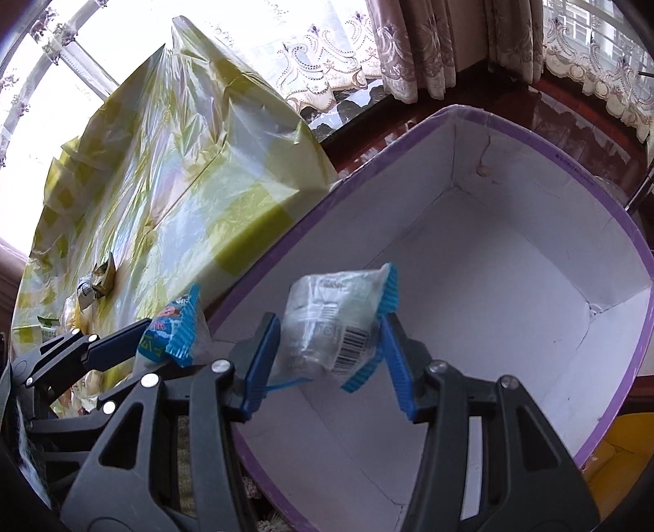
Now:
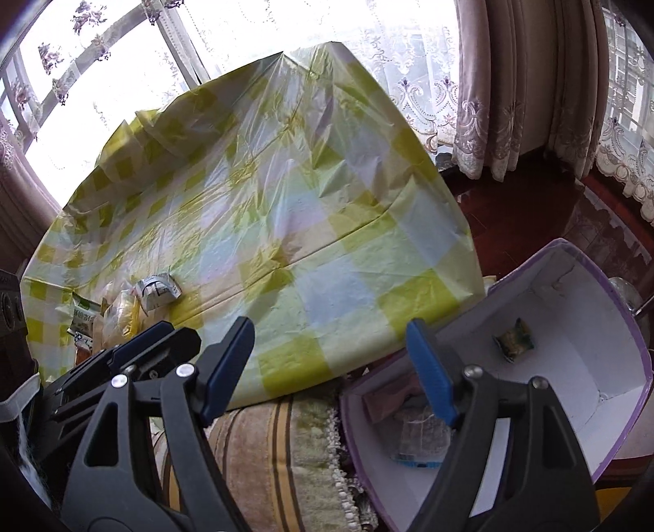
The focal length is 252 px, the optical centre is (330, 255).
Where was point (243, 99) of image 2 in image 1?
[143, 97]
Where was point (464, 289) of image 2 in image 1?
[289, 188]
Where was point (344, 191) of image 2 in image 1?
[198, 141]
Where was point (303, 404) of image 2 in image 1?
hidden
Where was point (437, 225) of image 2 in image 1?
[254, 132]
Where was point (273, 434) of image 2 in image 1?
hidden
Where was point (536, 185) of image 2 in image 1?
[484, 97]
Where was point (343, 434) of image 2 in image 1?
hidden
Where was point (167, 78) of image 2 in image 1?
[84, 105]
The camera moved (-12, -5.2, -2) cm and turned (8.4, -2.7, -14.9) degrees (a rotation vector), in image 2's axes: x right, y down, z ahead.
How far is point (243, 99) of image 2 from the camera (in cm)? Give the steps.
Same point in image 1: (143, 97)
Lens distortion: too large to triangulate
Estimated depth ≈ 47.7 cm
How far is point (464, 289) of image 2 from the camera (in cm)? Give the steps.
Same point in image 1: (289, 188)
Lens distortion: too large to triangulate
Estimated depth ≈ 18.5 cm
